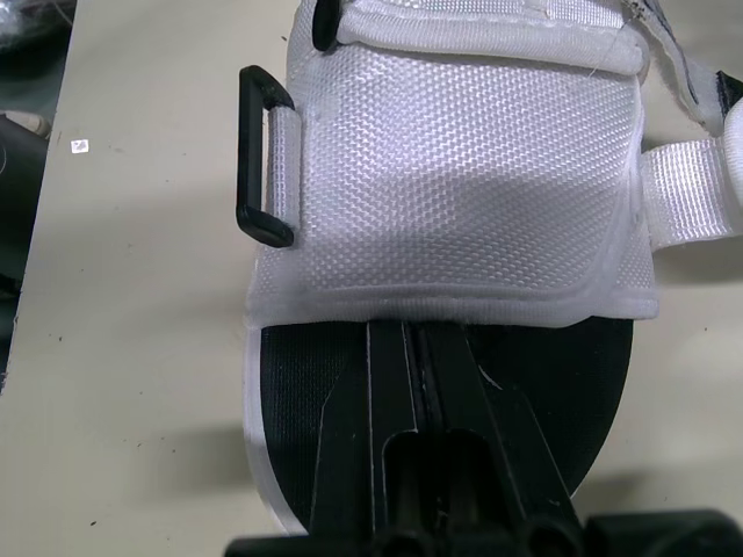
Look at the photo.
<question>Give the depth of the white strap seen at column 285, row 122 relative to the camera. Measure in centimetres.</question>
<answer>around 9.1 centimetres</answer>
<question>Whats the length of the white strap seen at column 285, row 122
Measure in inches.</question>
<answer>around 0.9 inches</answer>
